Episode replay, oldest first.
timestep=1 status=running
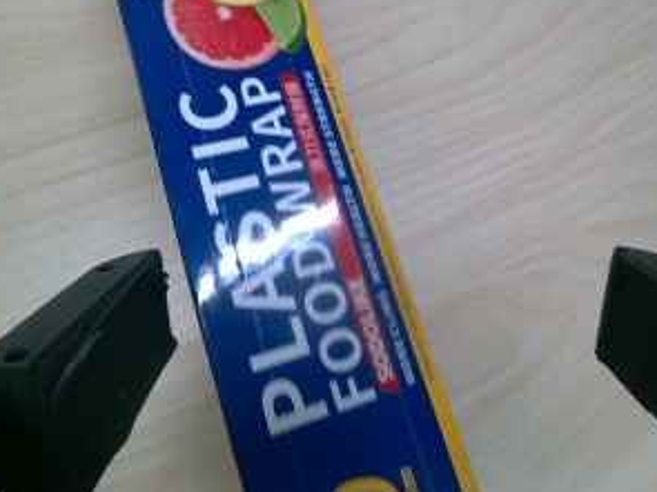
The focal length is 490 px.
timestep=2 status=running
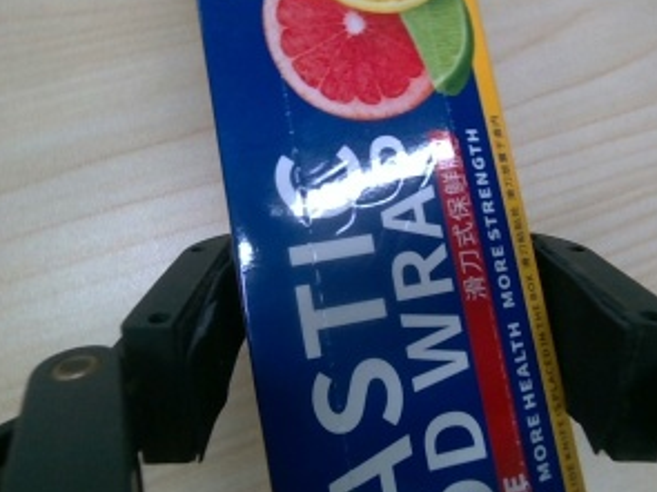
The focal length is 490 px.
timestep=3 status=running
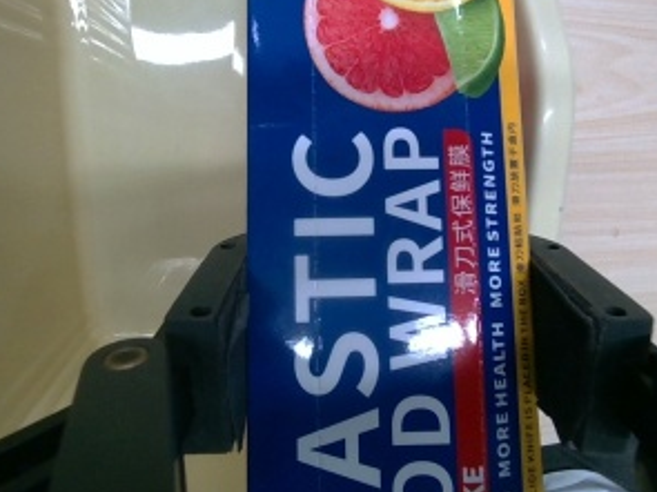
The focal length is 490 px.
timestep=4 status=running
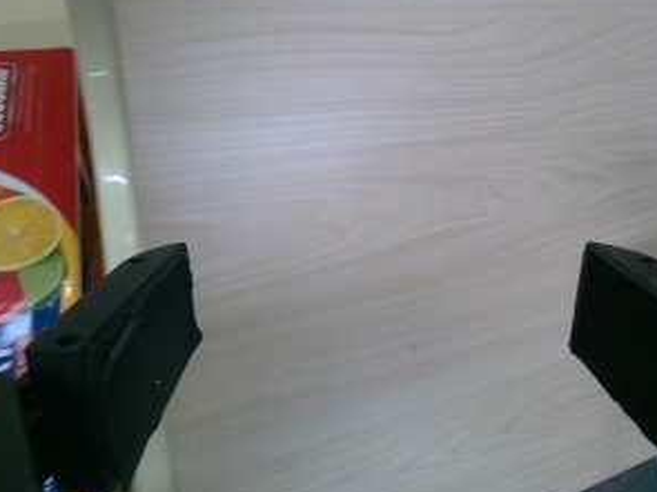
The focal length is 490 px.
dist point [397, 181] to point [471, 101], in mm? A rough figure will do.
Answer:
approx. 87 mm
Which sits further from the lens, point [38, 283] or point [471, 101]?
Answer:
point [471, 101]
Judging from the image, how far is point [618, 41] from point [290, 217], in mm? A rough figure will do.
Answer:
approx. 326 mm
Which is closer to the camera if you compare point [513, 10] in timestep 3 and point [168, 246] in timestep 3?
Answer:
point [513, 10] in timestep 3
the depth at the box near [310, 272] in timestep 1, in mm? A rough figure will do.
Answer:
approx. 114 mm
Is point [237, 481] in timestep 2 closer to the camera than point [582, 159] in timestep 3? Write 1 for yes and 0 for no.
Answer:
1
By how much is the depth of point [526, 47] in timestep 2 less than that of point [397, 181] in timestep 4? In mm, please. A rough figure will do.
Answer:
183 mm
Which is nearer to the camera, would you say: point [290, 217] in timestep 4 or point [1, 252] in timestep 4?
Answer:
point [1, 252] in timestep 4
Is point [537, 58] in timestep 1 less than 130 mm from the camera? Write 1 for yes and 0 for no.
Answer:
0
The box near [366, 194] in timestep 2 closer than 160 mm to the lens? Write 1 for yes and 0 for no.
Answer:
1
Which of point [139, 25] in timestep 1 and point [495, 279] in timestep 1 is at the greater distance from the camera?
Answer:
point [495, 279] in timestep 1
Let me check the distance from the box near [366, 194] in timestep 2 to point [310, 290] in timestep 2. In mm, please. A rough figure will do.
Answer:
approx. 16 mm
